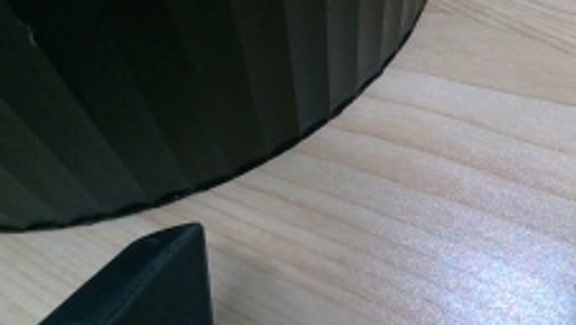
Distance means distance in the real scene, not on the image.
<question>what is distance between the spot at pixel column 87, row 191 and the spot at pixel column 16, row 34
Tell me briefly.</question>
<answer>0.04 m</answer>
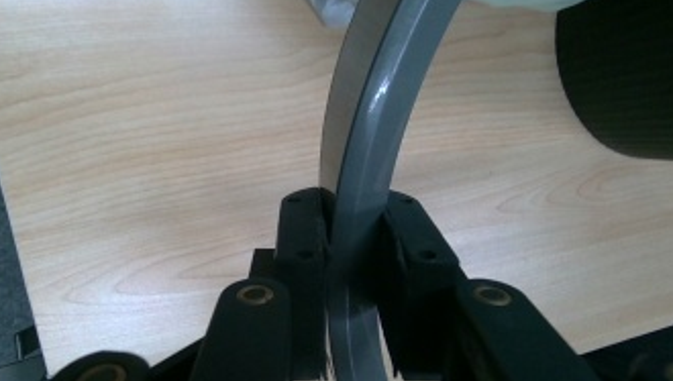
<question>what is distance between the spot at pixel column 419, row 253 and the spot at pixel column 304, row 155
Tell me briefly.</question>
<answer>0.22 m</answer>
